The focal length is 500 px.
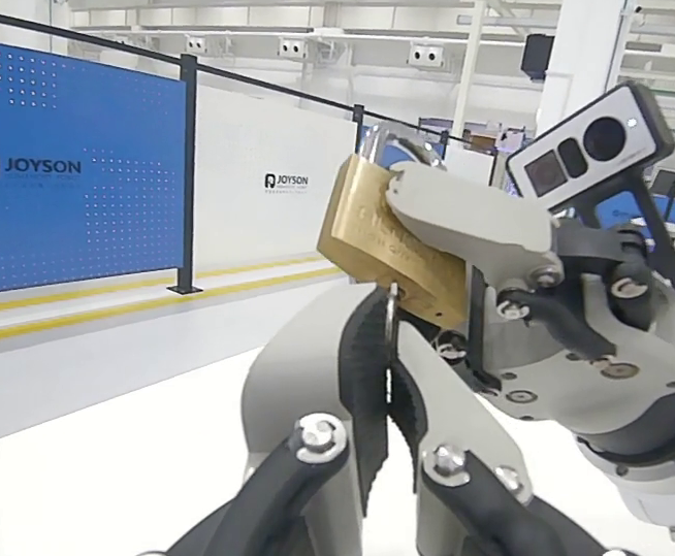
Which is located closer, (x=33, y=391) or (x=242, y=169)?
(x=33, y=391)

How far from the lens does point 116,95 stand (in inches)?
90.43

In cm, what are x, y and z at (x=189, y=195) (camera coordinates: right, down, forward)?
(-75.8, -42.0, 271.8)

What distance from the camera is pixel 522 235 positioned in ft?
0.433

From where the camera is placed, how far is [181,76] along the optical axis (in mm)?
2541

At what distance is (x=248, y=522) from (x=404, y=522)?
37.1 centimetres

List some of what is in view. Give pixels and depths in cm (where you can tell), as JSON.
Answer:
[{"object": "lock", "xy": [376, 236], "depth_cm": 12.7}, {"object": "key", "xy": [393, 309]}]

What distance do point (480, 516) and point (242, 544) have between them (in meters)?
0.035

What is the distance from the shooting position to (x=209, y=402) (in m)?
0.539

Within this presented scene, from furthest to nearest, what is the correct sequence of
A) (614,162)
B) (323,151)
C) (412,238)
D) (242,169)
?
1. (323,151)
2. (242,169)
3. (614,162)
4. (412,238)

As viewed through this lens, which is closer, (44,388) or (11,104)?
(44,388)

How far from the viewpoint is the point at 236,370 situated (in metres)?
0.614

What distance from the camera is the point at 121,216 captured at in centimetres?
243.0

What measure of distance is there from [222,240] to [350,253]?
9.742 feet

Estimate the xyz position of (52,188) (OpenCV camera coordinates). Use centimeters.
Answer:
(-114.8, -35.8, 216.5)

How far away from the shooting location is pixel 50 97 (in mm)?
2087

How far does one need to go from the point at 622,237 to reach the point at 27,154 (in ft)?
7.702

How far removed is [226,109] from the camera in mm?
2806
